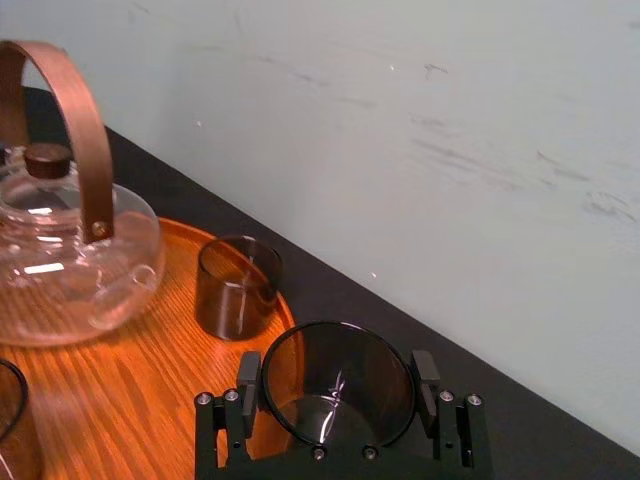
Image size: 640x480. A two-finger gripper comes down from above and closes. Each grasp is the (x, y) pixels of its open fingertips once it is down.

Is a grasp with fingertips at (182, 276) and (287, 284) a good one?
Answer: Yes

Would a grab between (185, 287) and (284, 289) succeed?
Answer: Yes

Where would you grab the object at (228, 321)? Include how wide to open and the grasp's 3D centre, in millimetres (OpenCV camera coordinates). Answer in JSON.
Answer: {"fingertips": [[182, 279], [289, 293]], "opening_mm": 87, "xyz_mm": [-69, 33, 322]}

